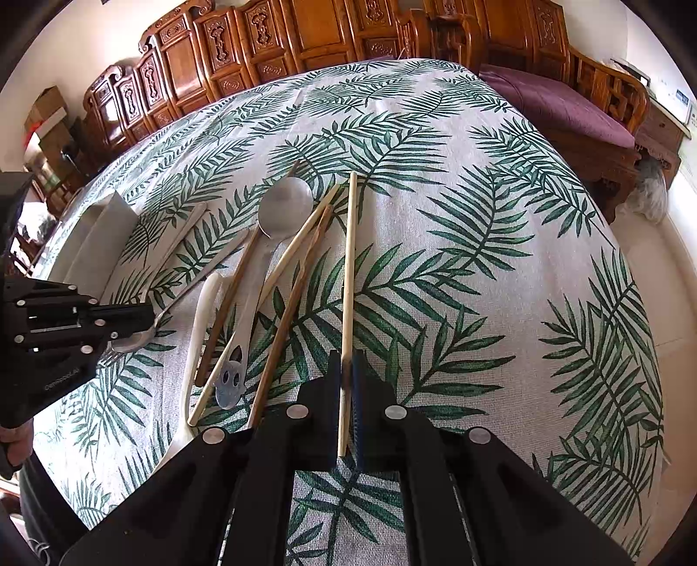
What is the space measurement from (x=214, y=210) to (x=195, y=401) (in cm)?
16.8

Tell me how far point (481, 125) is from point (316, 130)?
183 mm

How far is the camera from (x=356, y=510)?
0.093 metres

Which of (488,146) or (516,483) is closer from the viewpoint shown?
(516,483)

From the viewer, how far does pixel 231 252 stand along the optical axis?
0.605 ft

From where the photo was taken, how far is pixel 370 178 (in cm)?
19.7

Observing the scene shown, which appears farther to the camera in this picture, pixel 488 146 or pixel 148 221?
pixel 148 221

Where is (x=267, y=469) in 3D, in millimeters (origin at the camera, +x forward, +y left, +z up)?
(56, 20, -45)

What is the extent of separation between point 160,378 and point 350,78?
514mm

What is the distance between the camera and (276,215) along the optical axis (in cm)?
18.4

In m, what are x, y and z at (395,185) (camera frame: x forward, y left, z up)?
(0.187, -0.036, 0.081)

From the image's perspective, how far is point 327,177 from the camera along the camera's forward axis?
0.207m

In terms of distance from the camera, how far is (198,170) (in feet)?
0.906

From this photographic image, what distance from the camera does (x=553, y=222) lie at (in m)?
0.147

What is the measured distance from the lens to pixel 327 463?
6.6 cm

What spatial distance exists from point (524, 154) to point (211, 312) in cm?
29.8

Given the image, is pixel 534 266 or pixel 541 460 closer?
pixel 541 460

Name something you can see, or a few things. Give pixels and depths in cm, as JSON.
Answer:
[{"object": "pale chopstick", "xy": [349, 270], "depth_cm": 15.3}]
